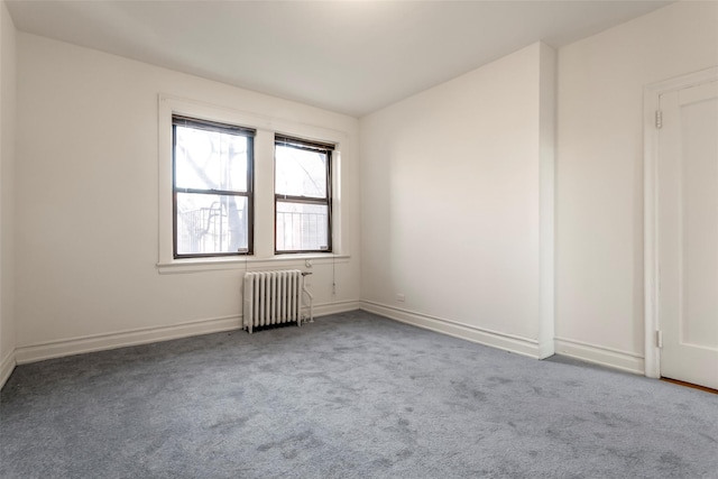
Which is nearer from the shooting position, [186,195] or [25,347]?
[25,347]

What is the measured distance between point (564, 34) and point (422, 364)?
298 cm

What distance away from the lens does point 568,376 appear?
8.68ft

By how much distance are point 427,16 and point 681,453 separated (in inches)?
122

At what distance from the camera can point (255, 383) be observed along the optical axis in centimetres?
254

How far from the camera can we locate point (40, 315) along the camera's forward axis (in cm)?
299

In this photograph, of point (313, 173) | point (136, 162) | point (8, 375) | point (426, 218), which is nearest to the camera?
point (8, 375)

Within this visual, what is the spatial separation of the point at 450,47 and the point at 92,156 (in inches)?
132

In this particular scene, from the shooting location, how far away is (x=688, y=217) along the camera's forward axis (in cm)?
249

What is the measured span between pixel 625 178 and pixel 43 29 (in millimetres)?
4828

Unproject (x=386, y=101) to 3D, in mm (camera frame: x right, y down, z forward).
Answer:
(345, -1734, 4453)

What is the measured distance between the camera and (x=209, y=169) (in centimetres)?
396

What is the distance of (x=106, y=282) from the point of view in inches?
129

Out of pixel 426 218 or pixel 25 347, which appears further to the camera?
pixel 426 218

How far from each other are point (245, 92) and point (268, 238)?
1.70 meters

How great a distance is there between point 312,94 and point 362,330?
282cm

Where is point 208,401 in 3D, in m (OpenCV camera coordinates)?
(-0.96, 1.03, 2.25)

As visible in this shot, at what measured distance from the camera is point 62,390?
7.83 feet

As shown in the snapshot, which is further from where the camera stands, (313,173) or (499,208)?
(313,173)

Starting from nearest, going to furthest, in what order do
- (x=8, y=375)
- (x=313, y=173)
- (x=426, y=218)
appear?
(x=8, y=375) → (x=426, y=218) → (x=313, y=173)

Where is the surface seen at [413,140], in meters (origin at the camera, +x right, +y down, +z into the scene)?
(0.65, -1.19, 4.27)

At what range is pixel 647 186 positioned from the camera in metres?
2.64

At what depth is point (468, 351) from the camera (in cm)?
323
